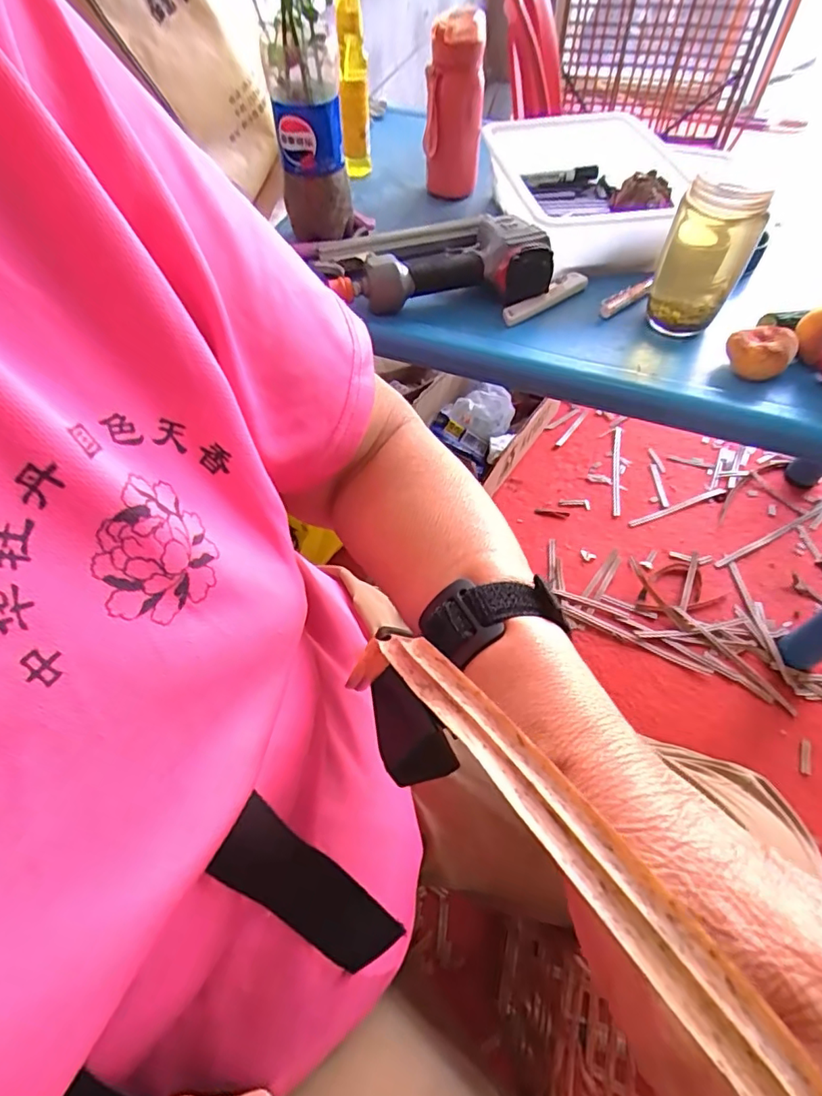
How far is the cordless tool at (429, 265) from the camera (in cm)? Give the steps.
Edges: (309, 265), (550, 245)
True size across the line of sight: about 25.9 cm
Size in pixels = sqrt((550 - 309)^2 + (265 - 245)^2) = 242 px
Focal length: about 540 px
Depth = focal length * true size / size in pixels = 540 * 25.9 / 242 = 57.8 cm
